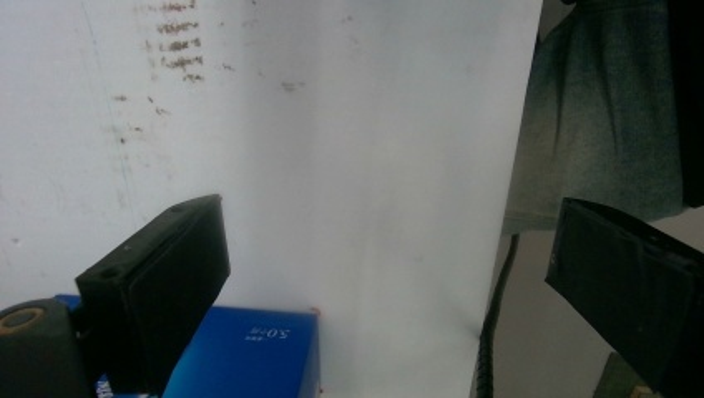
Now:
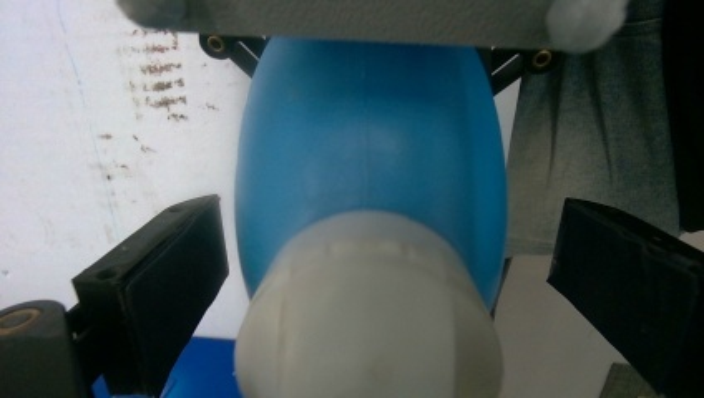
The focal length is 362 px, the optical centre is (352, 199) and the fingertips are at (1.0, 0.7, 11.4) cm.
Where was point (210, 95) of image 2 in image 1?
[226, 55]
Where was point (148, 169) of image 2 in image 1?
[162, 132]
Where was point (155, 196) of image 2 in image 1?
[169, 160]
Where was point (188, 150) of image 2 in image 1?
[203, 112]
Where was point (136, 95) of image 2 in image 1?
[152, 55]
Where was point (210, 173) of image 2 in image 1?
[225, 135]
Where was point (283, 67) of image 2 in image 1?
out of view
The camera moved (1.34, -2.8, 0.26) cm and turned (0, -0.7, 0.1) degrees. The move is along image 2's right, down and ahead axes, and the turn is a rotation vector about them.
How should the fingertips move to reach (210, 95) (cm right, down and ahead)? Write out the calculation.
Same point in image 1: (226, 55)
Lens distortion: small
Corrected for the turn = (226, 55) rotated by (0, 0.7, -0.1) degrees = (231, 56)
Parallax in y = 56 - 95 = -39 px
Pixels from centre = 56 - 199 = -143 px
Depth = (focal length × move down - pixels from centre × move ahead) / parallax = (362 × (-2.8) - (-143) × 0.26) / (-39) = (-1013.6 - (-37.18)) / (-39) = -976.42 / (-39) = 25.0 cm
Right of the camera = (x - centre x) × depth / focal length = (210 - 352) × 25.0 / 362 = -9.8 cm
Down from the camera = (y - centre y) × depth / focal length = (95 - 199) × 25.0 / 362 = -7.2 cm
From the fingertips = (right, down, depth) - fingertips = (-9.8, -7.2, 25.0) - (1.0, 0.7, 11.4) = (-10.8, -7.9, 13.6) cm
If I closed now, would that point be between the fingertips? no
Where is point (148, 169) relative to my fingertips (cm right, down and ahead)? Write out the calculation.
Same point in image 1: (162, 132)
Lens distortion: small
Corrected for the turn = (162, 132) rotated by (0, 0.7, -0.1) degrees = (167, 133)
Parallax in y = 133 - 169 = -36 px
Pixels from centre = 133 - 199 = -66 px
Depth = (focal length × move down - pixels from centre × move ahead) / parallax = (362 × (-2.8) - (-66) × 0.26) / (-36) = (-1013.6 - (-17.16)) / (-36) = -996.44 / (-36) = 27.7 cm
Right of the camera = (x - centre x) × depth / focal length = (148 - 352) × 27.7 / 362 = -15.6 cm
Down from the camera = (y - centre y) × depth / focal length = (169 - 199) × 27.7 / 362 = -2.3 cm
From the fingertips = (right, down, depth) - fingertips = (-15.6, -2.3, 27.7) - (1.0, 0.7, 11.4) = (-16.6, -3.0, 16.3) cm
If I closed now, would that point be between the fingertips? no
